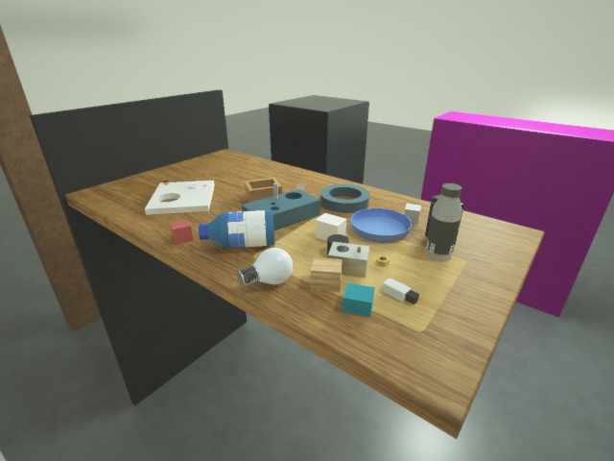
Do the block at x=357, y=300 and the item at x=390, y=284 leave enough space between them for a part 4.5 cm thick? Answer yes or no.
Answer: No
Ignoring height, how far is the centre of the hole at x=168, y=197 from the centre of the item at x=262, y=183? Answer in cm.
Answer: Approx. 22.2 cm
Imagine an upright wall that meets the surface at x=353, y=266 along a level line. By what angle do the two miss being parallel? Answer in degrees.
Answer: Approx. 0 degrees
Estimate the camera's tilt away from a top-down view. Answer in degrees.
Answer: Approx. 61 degrees
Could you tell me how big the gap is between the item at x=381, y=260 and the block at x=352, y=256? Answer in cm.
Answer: Approx. 1.5 cm
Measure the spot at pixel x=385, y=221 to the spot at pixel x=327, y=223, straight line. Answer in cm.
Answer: Approx. 15.3 cm
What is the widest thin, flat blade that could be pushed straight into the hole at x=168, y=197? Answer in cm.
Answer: Approx. 5.4 cm
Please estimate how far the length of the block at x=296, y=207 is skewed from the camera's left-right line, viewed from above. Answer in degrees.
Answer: Approx. 37 degrees
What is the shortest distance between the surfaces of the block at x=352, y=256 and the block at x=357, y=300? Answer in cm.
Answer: Approx. 5.4 cm
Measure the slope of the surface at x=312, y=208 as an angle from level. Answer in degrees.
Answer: Approx. 90 degrees
